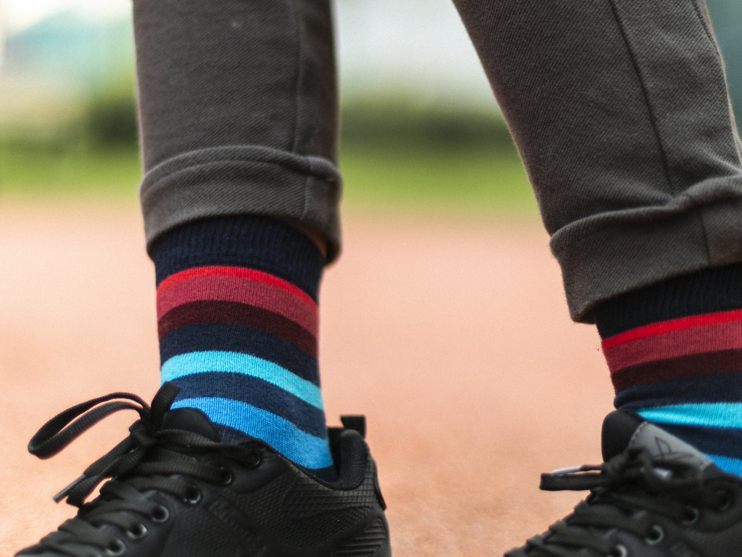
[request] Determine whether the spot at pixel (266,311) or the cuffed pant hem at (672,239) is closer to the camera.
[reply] Should be the cuffed pant hem at (672,239).
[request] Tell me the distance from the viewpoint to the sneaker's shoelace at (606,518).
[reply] 31.6 inches.
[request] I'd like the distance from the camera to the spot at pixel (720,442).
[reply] It's 32.4 inches away.
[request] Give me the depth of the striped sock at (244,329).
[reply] About 36.1 inches.
